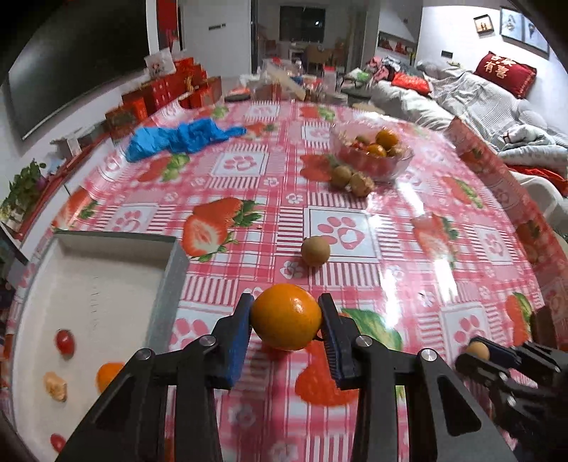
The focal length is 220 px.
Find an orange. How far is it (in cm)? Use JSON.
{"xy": [284, 313], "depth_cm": 9.6}
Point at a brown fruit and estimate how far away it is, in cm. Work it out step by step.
Position in the image: (316, 251)
Opposite edges: (315, 236), (315, 266)
Size in the image = 266 - 236 = 30 px
Physical size: about 2.5 cm
Distance = focal length * physical size / size in the image = 220 * 2.5 / 30 = 18.3 cm
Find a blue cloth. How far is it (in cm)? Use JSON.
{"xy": [192, 137], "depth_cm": 32.8}
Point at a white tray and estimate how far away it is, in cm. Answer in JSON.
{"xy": [109, 288], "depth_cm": 16.1}
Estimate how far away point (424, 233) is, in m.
0.222
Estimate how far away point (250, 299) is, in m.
0.112
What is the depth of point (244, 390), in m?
0.126
